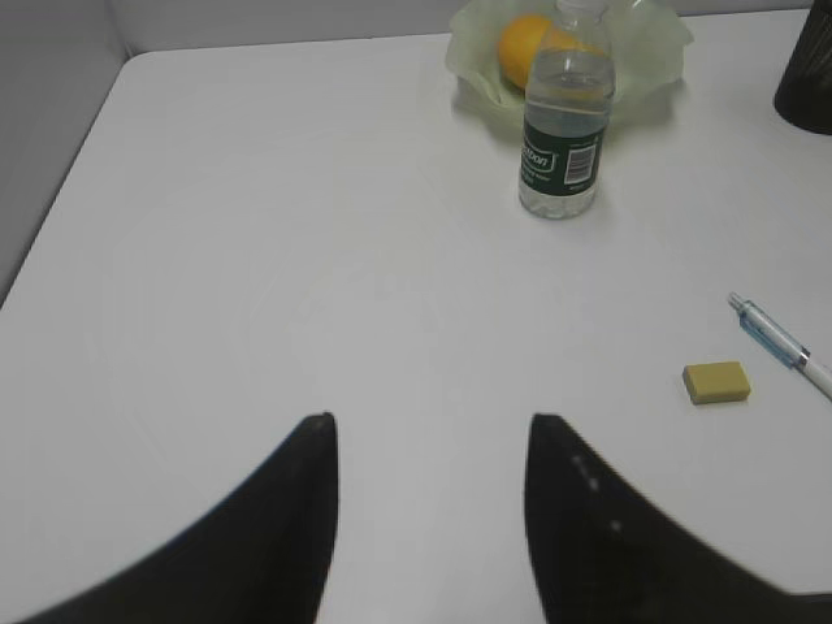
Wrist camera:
If x were measured rightward from the left edge, which of the yellow eraser and the image centre would have the higher x, the centre or the object?
[a] the object [b] the centre
[a] the object
Sideways bump of the bottle at (570,87) with the gripper: leading edge is right or left, camera view?
[a] right [b] left
[a] right
Mirror the photo across its vertical centre line. From the yellow eraser, which way is the bottle at (570,87) now, right or left?
[a] right [b] left
[a] right
Cropping away the upper part of the picture bit by bit, which of the yellow eraser or the bottle at (570,87) is the last to remain?
[a] the bottle [b] the yellow eraser
[b] the yellow eraser
